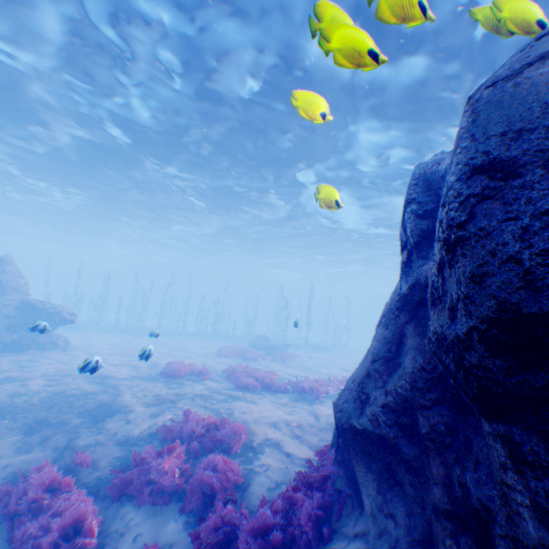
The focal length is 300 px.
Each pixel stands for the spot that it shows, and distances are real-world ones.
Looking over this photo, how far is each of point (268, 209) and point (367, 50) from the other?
2398cm

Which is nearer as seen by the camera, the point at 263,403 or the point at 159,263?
the point at 263,403

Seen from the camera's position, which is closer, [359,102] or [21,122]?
[359,102]

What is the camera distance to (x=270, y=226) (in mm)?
31263

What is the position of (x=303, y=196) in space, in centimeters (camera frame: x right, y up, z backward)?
(222, 593, -2278)

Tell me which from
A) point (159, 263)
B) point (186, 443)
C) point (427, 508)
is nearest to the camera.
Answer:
point (427, 508)

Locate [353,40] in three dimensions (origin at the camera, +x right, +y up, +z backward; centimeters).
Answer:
(69, 203, -262)

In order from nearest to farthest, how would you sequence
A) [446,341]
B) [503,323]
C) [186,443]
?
1. [503,323]
2. [446,341]
3. [186,443]

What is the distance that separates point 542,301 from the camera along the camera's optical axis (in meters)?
1.93

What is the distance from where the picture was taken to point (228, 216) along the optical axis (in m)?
29.4

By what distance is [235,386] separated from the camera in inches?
529

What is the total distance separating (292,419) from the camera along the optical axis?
9.95 metres

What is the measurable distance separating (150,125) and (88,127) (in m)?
3.79

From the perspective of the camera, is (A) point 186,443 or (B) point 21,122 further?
(B) point 21,122

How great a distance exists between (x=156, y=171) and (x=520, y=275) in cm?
2292

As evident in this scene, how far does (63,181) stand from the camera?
24.9m

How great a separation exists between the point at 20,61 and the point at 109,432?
49.0ft

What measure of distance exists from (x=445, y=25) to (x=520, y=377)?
11.5 m

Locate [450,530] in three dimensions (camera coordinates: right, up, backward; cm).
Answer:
(161, -235, -263)

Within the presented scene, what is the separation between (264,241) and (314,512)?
34.0 metres

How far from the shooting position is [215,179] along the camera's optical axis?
2152 cm

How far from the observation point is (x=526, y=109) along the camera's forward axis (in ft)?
7.90

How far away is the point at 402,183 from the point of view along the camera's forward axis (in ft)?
62.8
